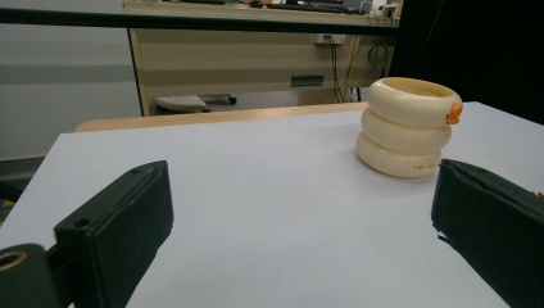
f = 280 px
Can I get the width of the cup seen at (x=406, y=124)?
9.7 cm
